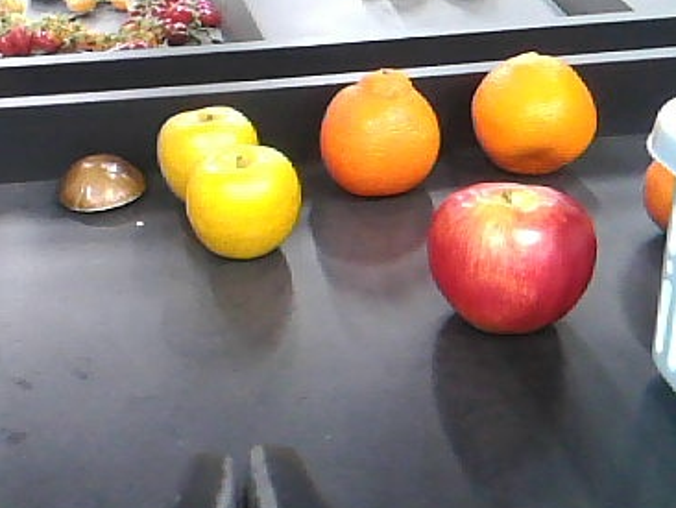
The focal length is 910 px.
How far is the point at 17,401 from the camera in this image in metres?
0.509

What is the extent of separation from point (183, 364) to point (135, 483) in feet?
0.343

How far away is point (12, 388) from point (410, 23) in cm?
77.0

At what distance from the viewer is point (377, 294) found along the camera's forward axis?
0.616m

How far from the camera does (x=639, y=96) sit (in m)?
0.832

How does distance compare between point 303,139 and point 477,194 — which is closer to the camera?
point 477,194

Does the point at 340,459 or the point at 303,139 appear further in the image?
the point at 303,139

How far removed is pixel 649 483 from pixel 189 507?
41.0cm

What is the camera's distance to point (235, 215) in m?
0.626

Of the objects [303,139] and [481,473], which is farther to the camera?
[303,139]

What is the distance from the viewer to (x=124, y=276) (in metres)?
0.634

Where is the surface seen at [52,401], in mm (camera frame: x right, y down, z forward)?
(-164, 85, 510)

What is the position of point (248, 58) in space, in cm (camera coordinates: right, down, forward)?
(-8.4, -18.2, 85.8)

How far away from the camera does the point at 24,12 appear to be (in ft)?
3.987

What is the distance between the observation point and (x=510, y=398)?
52.0cm

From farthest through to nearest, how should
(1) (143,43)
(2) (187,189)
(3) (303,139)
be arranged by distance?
(1) (143,43) > (3) (303,139) > (2) (187,189)

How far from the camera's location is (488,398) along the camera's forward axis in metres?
0.520

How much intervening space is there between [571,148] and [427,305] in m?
0.218

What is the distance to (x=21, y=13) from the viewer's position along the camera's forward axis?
116.4cm

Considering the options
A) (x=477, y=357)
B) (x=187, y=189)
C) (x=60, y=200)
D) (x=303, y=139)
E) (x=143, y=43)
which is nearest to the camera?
(x=477, y=357)

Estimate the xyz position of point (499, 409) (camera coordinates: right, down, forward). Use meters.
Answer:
(0.087, 0.085, 0.510)

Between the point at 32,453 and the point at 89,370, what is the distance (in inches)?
3.02

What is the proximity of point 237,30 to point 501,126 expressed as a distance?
17.56 inches
